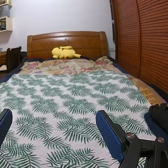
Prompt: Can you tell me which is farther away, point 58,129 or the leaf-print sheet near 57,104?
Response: leaf-print sheet near 57,104

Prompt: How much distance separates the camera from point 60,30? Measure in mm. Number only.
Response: 2015

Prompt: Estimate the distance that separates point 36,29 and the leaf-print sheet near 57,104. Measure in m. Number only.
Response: 1.855

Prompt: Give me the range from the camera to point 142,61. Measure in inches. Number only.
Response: 43.0

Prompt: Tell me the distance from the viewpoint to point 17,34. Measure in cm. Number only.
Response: 194.0

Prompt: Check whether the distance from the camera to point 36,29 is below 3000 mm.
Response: yes

